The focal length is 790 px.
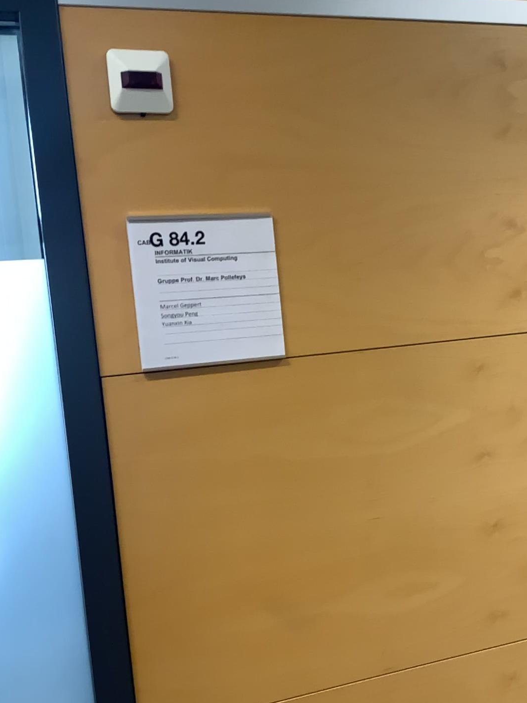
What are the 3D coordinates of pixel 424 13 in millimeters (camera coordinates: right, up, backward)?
(254, 533, -1255)

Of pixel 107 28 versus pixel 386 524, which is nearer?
pixel 107 28

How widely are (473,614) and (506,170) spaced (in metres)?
0.72

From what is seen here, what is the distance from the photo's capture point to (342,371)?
47.3 inches

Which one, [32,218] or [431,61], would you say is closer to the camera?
[32,218]

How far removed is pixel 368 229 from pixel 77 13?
508 millimetres

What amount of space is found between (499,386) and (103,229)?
670 mm

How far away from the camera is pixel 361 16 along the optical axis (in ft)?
4.02

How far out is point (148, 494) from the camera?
1110 mm

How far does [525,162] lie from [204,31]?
21.9 inches

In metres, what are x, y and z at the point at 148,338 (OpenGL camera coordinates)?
(-0.16, 0.02, -1.11)

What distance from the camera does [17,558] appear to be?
3.56 feet

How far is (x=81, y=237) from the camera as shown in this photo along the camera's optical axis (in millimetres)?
1090

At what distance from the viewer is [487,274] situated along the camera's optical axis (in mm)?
1281

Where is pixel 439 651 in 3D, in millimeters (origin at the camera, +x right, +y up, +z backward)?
(278, -474, -1234)

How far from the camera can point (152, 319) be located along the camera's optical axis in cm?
111

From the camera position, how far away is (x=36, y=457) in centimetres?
110

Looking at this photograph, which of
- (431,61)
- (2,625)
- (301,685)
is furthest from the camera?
(431,61)

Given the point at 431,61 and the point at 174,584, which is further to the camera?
the point at 431,61

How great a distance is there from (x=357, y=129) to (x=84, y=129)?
41cm

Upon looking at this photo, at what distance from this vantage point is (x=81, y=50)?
110 centimetres

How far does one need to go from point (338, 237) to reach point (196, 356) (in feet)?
0.93

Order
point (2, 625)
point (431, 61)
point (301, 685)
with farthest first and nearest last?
point (431, 61) → point (301, 685) → point (2, 625)
